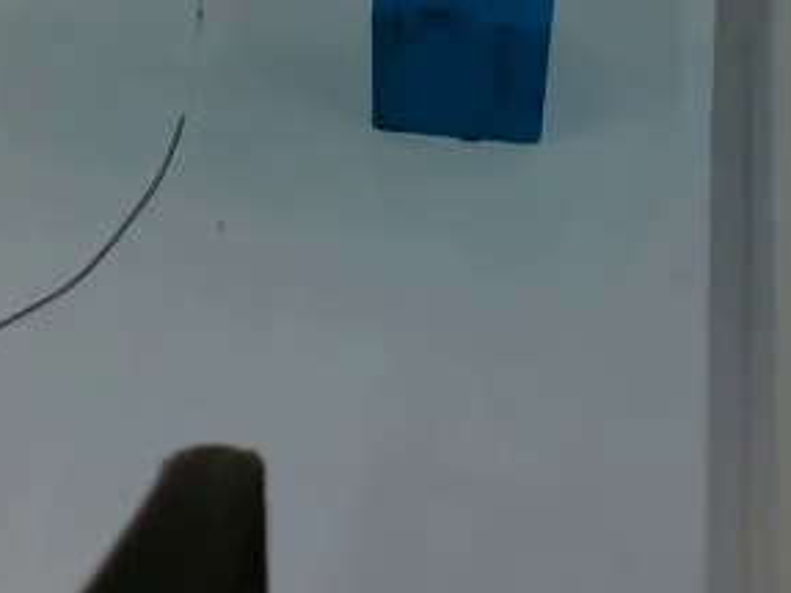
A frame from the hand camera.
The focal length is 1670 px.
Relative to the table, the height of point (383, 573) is 0.0 inches.
